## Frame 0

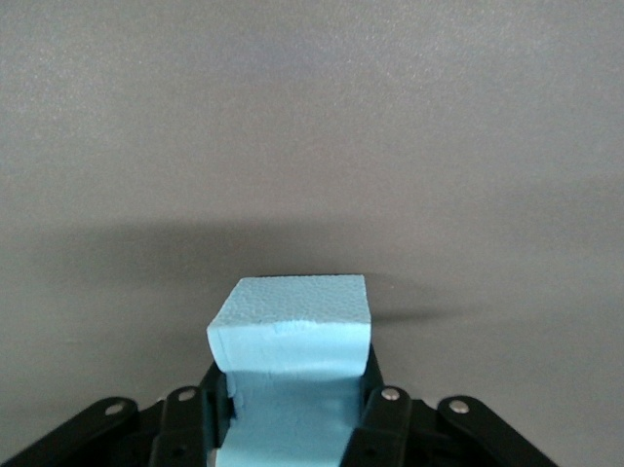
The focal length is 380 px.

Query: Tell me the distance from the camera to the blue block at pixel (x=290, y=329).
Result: 12.6 cm
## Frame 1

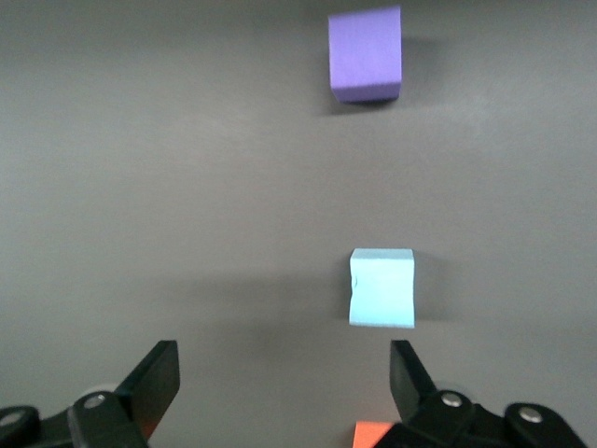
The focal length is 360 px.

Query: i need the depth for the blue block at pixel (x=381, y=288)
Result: 32.2 cm
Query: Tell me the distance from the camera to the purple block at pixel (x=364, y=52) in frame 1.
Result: 30.8 cm
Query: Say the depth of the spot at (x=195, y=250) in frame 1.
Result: 42.6 cm
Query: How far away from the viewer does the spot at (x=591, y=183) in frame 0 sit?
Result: 17.1 cm
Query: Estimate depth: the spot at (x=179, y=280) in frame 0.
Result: 18.5 cm
